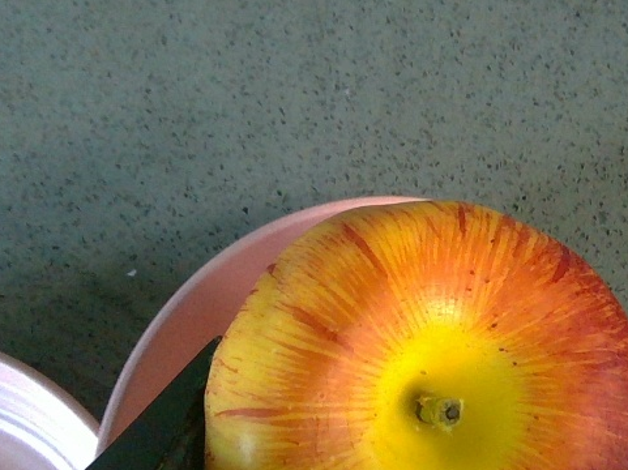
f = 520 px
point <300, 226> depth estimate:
14cm
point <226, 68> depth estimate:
23cm
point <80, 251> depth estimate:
19cm
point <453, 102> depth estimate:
22cm
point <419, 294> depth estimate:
7cm
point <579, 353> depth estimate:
7cm
